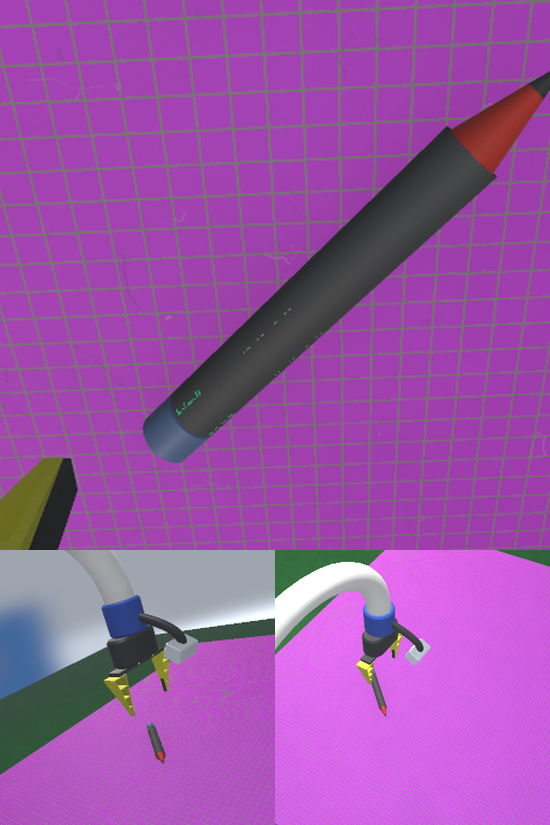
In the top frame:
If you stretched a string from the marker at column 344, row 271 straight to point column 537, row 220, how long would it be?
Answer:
5.2 cm
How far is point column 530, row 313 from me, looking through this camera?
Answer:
18.4 cm
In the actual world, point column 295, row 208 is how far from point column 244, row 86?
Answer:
3.2 cm
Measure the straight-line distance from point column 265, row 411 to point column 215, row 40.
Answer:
10.6 cm
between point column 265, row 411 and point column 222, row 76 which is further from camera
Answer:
point column 265, row 411
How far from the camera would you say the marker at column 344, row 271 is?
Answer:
16.1 cm
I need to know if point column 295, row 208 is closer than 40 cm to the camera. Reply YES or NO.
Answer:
YES
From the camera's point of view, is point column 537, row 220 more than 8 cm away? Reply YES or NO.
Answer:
YES
